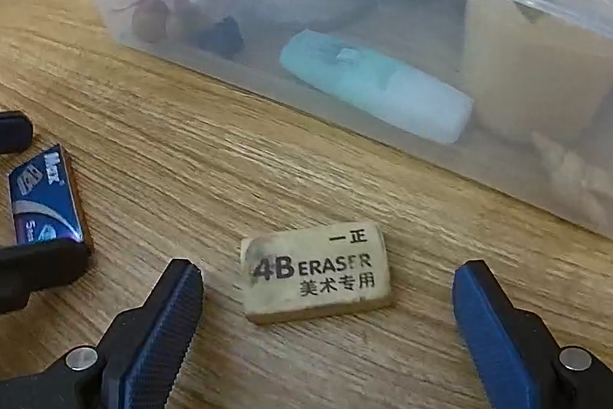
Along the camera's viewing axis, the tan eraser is 11.7 centimetres out.
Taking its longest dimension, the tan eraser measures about 3.8 centimetres.
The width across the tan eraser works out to 2.4 centimetres.
